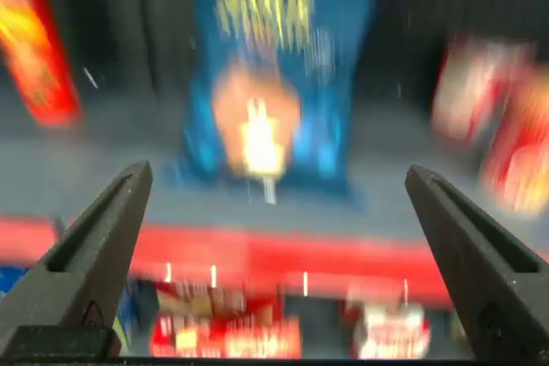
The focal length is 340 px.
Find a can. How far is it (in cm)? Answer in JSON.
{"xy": [18, 18], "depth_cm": 36.7}
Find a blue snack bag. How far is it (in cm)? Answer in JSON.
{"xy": [266, 131], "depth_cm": 30.3}
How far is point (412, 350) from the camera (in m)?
0.53
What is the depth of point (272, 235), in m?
0.30
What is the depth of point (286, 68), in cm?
31.3
